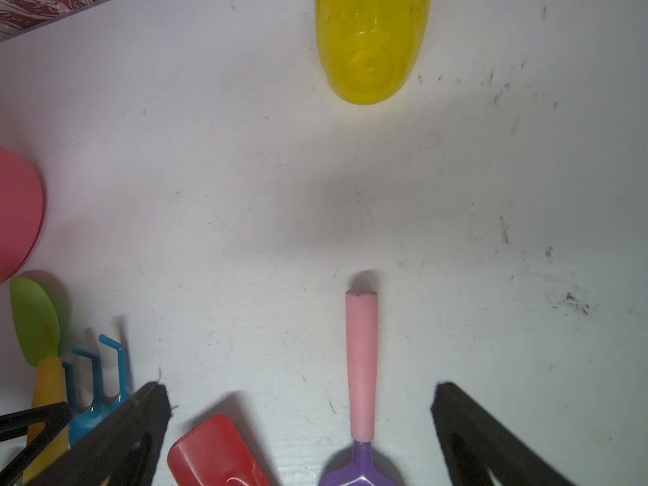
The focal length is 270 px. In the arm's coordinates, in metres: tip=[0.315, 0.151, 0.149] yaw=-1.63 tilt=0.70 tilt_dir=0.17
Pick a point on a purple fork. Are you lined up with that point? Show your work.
Purple fork: pixel (361, 361)
Spot straight below the gripper: (333, 341)
Offset right in the picture ≈ 0.022 m
Offset up in the picture ≈ -0.011 m
Picture right, in the arm's axes = (cos(yaw), sin(yaw)) = (cos(-1.63), sin(-1.63)) = (-0.059, -0.998)
Picture up, in the arm's axes = (-sin(yaw), cos(yaw)) = (0.998, -0.059)
Move = offset right × picture right + offset up × picture up = 0.022 × (-0.059, -0.998) + (-0.011) × (0.998, -0.059) = (-0.012, -0.021) m
Goal = tip + move = (0.315, 0.151) + (-0.012, -0.021) = (0.303, 0.130) m
Length of the move = √((-0.012)² + (-0.021)²) = 0.024 m
Lined up (within 0.02 m)? 0.024 ≥ 0.02, so no
